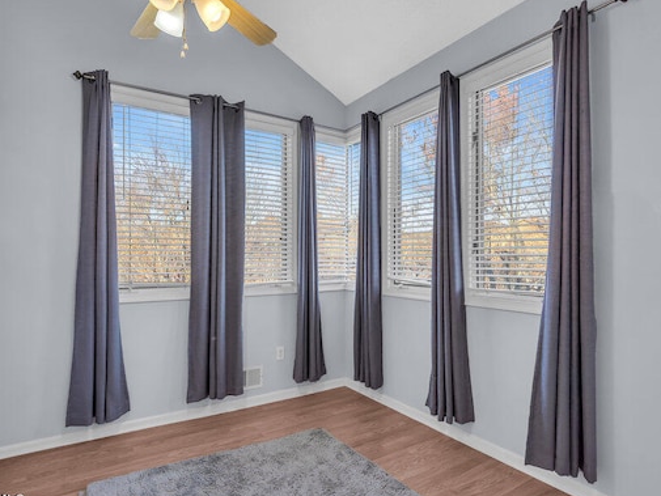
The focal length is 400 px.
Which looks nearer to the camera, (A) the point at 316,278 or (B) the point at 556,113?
(B) the point at 556,113

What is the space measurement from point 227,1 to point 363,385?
3179 millimetres

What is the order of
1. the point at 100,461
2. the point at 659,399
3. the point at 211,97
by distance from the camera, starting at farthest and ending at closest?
the point at 211,97 > the point at 100,461 > the point at 659,399

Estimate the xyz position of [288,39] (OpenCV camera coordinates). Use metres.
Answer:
(-0.37, -1.81, 3.45)

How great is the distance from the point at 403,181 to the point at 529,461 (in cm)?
214

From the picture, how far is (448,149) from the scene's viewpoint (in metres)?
2.77

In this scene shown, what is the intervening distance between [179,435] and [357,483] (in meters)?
1.37

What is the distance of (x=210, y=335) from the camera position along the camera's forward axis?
3.09 m

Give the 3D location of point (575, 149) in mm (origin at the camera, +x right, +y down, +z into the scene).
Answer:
(1248, -503, 2095)

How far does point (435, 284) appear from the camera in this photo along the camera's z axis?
2.81m

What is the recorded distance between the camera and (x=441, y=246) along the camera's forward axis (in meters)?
2.78

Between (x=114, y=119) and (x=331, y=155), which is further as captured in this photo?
(x=331, y=155)

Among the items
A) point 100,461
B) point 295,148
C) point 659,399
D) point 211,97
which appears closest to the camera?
point 659,399

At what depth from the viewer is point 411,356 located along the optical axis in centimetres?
325

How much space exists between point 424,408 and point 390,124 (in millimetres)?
2353

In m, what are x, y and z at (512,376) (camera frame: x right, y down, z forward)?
(1.12, 0.79, 2.52)

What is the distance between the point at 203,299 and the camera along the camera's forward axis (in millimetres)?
3036

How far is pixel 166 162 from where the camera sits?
120 inches

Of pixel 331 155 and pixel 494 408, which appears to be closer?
pixel 494 408

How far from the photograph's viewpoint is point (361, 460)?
251cm

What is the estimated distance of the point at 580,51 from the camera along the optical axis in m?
2.10

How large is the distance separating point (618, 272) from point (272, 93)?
2.88 metres

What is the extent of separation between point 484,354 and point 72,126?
318 centimetres
